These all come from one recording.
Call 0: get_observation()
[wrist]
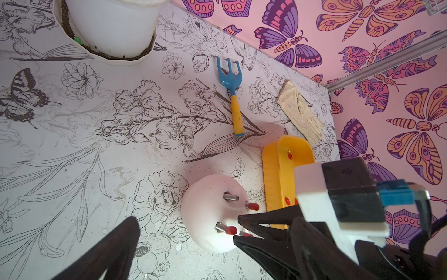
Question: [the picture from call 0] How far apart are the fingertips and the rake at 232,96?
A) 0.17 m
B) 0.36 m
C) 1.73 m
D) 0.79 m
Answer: B

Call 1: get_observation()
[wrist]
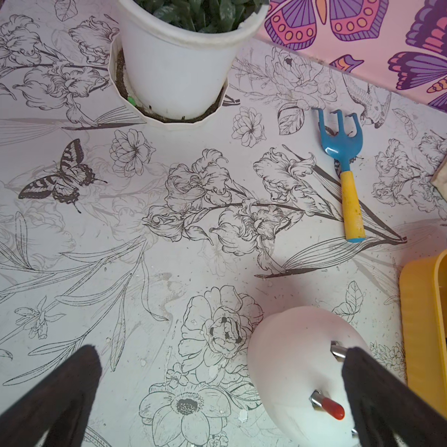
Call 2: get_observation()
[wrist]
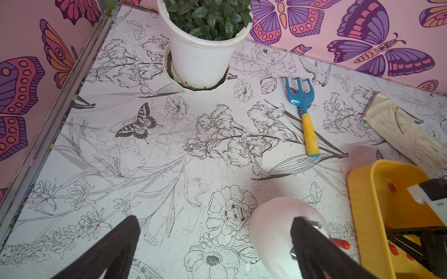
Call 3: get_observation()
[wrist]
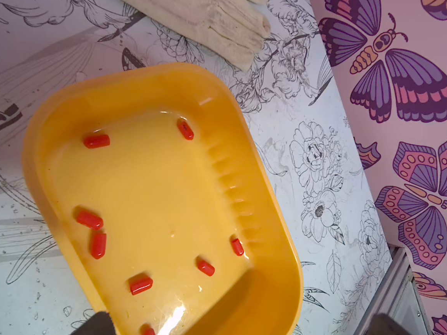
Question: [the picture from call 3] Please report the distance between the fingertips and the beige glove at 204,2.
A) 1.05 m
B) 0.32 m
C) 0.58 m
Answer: B

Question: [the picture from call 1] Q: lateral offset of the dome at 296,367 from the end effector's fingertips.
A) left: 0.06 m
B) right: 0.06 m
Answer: B

